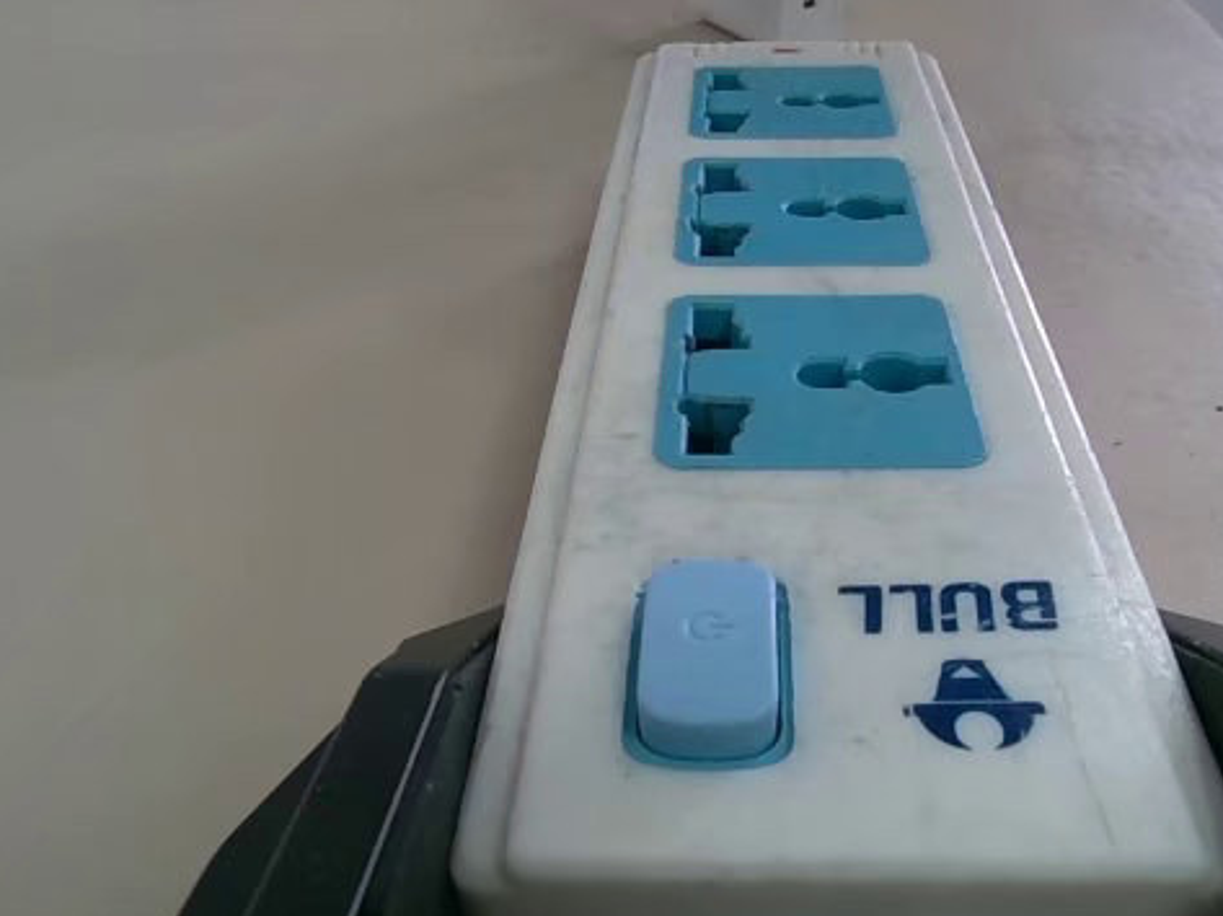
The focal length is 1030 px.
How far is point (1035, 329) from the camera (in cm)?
12.1
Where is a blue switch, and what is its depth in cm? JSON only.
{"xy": [709, 671], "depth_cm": 7.8}
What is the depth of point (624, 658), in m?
0.083
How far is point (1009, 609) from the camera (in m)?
0.086
